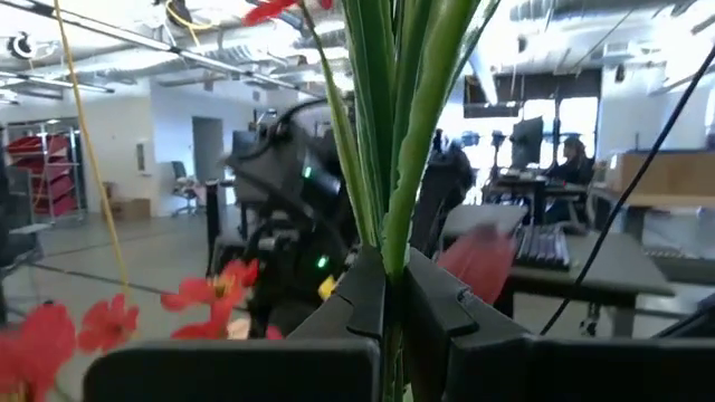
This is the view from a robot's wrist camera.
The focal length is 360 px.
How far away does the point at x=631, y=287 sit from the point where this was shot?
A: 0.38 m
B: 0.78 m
B

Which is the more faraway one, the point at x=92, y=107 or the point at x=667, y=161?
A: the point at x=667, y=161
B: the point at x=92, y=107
B

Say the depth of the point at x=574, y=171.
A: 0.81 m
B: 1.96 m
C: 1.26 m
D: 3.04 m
D

